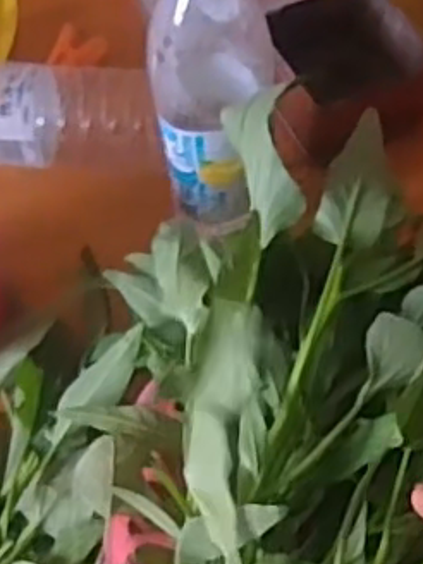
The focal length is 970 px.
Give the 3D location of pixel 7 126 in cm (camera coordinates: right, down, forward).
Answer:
(-13.0, -10.0, 63.8)

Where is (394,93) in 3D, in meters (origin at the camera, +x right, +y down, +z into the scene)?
(0.127, -0.130, 0.666)

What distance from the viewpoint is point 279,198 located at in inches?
18.82

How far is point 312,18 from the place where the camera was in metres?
0.683

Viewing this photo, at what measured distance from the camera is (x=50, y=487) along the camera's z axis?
0.517 meters

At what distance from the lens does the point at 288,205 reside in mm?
478

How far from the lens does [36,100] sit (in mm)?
648

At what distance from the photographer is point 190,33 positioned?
494 millimetres

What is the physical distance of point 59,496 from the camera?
515 mm

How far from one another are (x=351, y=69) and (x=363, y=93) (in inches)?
0.79

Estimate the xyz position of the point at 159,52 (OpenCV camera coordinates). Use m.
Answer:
(-0.026, -0.117, 0.498)

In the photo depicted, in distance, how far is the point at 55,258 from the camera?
0.627m

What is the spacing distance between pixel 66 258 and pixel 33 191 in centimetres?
9.4

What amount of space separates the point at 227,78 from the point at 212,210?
0.095 m

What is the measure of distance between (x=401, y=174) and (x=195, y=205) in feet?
0.587

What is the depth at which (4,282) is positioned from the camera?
1.968ft
